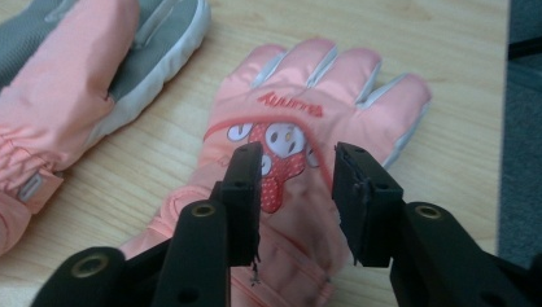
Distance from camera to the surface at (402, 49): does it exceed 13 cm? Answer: Yes.
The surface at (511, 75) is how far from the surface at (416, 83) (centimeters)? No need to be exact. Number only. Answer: 119
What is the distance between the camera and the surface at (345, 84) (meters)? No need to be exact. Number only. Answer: 0.16
